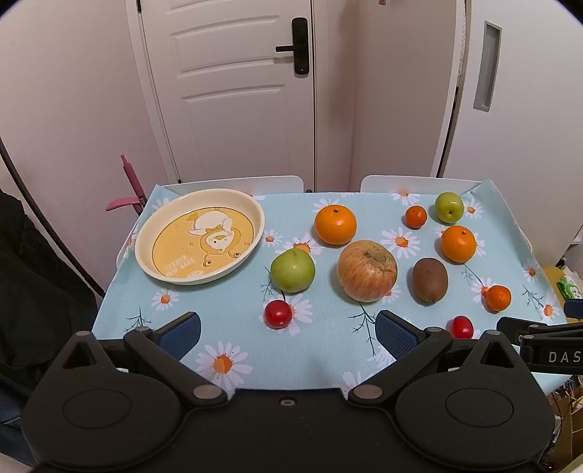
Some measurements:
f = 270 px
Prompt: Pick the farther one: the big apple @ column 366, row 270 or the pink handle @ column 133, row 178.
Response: pink handle

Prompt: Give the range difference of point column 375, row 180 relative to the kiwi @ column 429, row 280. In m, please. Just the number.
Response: 0.159

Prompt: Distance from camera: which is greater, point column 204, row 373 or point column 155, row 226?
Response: point column 155, row 226

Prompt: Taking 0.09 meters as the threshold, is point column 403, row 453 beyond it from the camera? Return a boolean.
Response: False

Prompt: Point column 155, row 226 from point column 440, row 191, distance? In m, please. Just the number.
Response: 0.528

